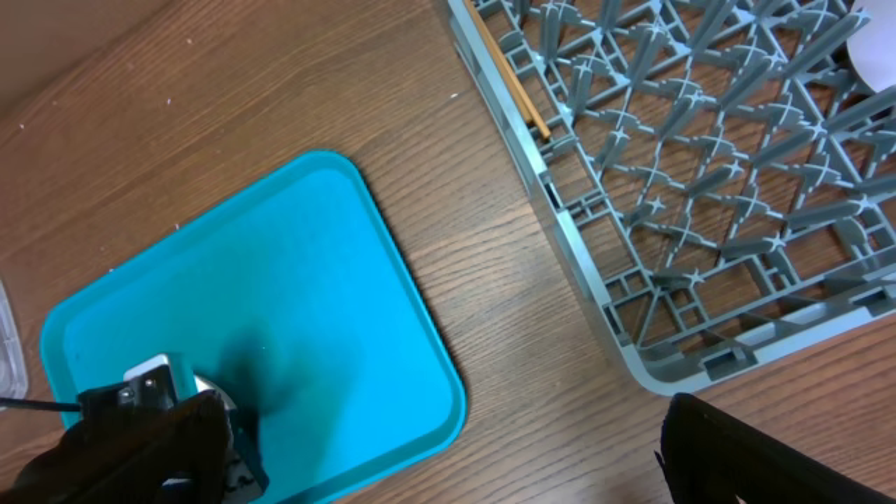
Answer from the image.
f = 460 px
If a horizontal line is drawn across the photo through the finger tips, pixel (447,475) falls below it.
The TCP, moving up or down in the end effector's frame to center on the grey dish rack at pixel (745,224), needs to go 60mm down.
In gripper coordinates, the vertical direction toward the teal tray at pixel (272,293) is down.
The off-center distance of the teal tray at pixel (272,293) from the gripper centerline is 174mm to the left.
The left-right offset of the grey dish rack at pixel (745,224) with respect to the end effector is 239mm to the right.
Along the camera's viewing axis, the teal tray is 453mm out.
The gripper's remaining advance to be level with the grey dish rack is 266mm.
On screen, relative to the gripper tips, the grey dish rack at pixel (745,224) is higher.
